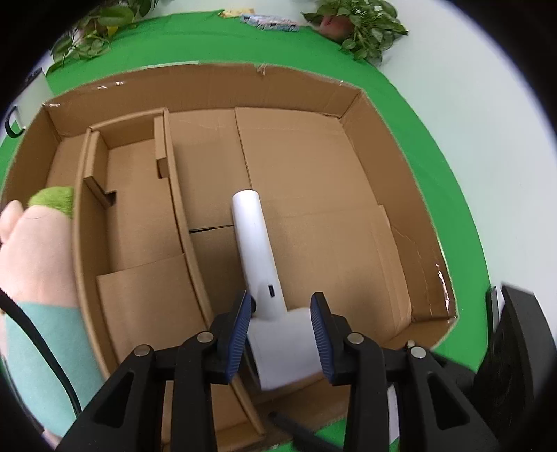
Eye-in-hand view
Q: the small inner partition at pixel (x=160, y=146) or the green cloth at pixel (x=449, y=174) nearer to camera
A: The small inner partition, by the look of it.
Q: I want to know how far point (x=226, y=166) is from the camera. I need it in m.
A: I'd say 0.213 meters.
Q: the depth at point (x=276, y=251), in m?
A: 0.202 meters or so.
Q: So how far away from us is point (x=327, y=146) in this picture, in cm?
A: 26.9 centimeters or so.
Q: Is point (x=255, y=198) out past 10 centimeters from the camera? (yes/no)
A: Yes
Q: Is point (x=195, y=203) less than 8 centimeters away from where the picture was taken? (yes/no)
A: No
